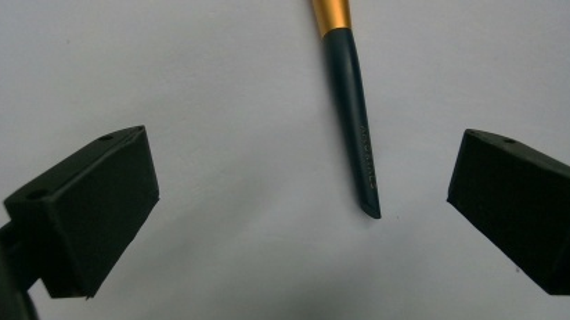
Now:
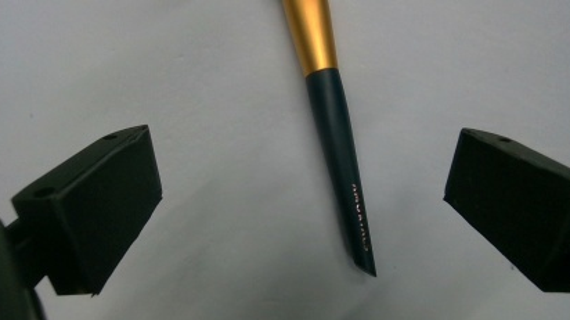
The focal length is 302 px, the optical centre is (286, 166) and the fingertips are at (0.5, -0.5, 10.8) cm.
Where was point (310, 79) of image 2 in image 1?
[327, 39]
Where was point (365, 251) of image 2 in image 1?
[371, 188]
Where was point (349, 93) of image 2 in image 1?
[361, 57]
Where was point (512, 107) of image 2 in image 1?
[503, 89]
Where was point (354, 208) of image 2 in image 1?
[362, 148]
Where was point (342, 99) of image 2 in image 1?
[355, 58]
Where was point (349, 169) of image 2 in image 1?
[358, 112]
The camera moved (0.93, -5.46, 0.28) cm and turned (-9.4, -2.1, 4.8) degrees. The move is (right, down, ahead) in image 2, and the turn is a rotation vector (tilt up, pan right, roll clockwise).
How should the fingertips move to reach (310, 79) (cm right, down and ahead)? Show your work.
Same point in image 1: (327, 39)
Lens distortion: small
With the camera's turn undone = (327, 39) rotated by (9.4, 2.1, -4.8) degrees = (329, -29)
Parallax in y = -29 - 79 = -108 px
Pixels from centre = -29 - 166 = -195 px
Depth = (focal length * move down - pixels from centre * move ahead) / parallax = (302 * (-5.46) - (-195) * 0.28) / (-108) = (-1648.92 - (-54.6)) / (-108) = -1594.32 / (-108) = 14.8 cm
Right of the camera = (x - centre x) * depth / focal length = (310 - 286) * 14.8 / 302 = 1.2 cm
Down from the camera = (y - centre y) * depth / focal length = (79 - 166) * 14.8 / 302 = -4.3 cm
From the fingertips = (right, down, depth) - fingertips = (1.2, -4.3, 14.8) - (0.5, -0.5, 10.8) = (0.7, -3.8, 4.0) cm
Would the fingertips close on that exact spot? no
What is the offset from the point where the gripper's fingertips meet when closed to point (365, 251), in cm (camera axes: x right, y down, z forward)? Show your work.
Same point in image 1: (371, 188)
Lens distortion: small
With the camera's turn undone = (371, 188) rotated by (9.4, 2.1, -4.8) degrees = (383, 131)
Parallax in y = 131 - 251 = -120 px
Pixels from centre = 131 - 166 = -35 px
Depth = (focal length * move down - pixels from centre * move ahead) / parallax = (302 * (-5.46) - (-35) * 0.28) / (-120) = (-1648.92 - (-9.8)) / (-120) = -1639.12 / (-120) = 13.7 cm
Right of the camera = (x - centre x) * depth / focal length = (365 - 286) * 13.7 / 302 = 3.6 cm
Down from the camera = (y - centre y) * depth / focal length = (251 - 166) * 13.7 / 302 = 3.9 cm
From the fingertips = (right, down, depth) - fingertips = (3.6, 3.9, 13.7) - (0.5, -0.5, 10.8) = (3.1, 4.4, 2.9) cm
Would the fingertips close on that exact spot? no
